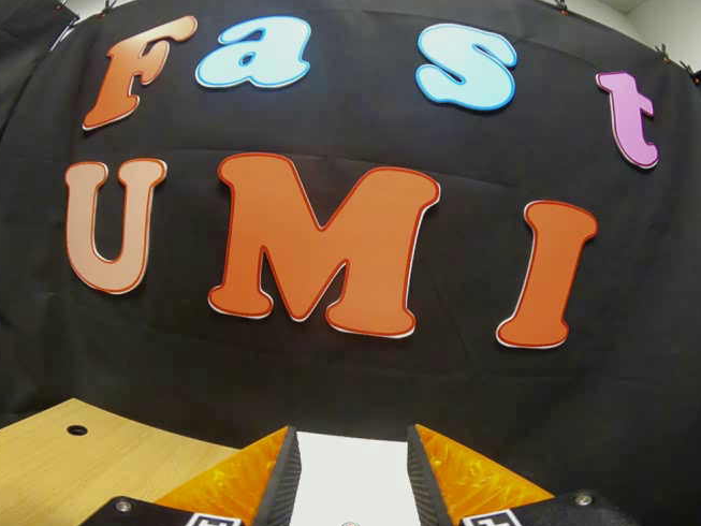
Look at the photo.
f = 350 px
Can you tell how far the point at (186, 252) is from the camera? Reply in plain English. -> Around 54.7 cm.
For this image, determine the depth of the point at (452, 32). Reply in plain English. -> 51.6 cm.
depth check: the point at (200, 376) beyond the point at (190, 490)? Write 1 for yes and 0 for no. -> 1
